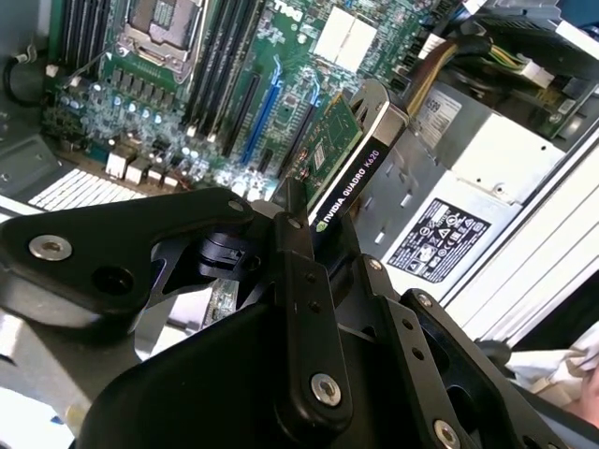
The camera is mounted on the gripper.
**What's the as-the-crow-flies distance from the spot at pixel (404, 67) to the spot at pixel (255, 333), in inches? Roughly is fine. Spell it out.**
thirteen inches

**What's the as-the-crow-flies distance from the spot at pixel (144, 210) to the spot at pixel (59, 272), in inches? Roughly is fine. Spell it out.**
one inch

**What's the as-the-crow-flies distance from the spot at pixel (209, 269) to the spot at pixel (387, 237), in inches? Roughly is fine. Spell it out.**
eight inches

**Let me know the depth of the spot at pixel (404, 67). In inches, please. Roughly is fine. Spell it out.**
fourteen inches

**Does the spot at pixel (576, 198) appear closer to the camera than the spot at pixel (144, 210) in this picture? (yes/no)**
no

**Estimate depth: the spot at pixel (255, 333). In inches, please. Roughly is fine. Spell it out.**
three inches

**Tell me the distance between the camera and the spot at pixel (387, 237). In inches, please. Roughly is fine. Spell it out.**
twelve inches

